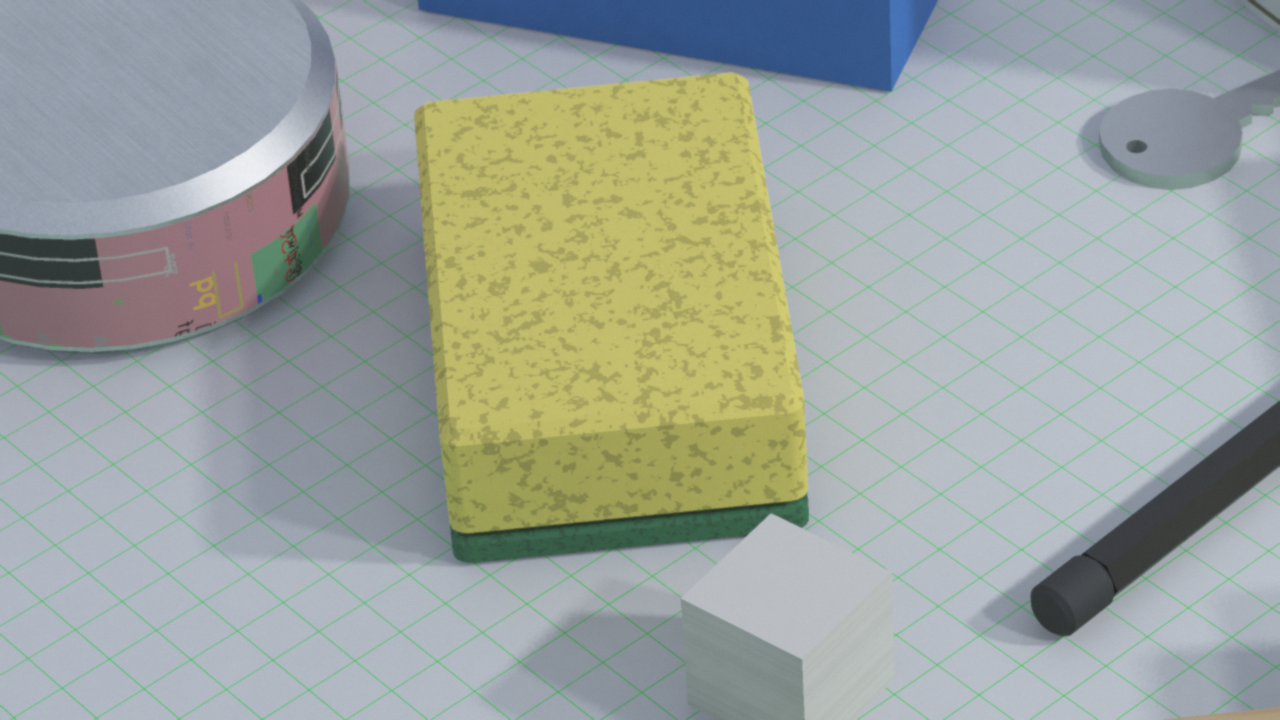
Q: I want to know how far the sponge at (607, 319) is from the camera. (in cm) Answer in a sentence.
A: The depth at the sponge at (607, 319) is 75.1 cm.
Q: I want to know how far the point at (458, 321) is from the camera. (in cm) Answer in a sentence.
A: The depth at the point at (458, 321) is 75.2 cm.
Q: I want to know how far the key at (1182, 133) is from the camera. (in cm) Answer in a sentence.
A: The depth at the key at (1182, 133) is 82.3 cm.
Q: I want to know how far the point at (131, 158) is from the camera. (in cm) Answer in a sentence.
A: The depth at the point at (131, 158) is 78.3 cm.
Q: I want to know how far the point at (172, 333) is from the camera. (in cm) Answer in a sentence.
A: The depth at the point at (172, 333) is 79.1 cm.
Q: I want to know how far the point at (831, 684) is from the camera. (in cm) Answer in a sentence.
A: The depth at the point at (831, 684) is 70.6 cm.
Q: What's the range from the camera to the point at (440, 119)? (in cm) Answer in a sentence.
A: The point at (440, 119) is at a depth of 79.5 cm.
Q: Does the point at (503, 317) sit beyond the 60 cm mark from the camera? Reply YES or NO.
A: YES
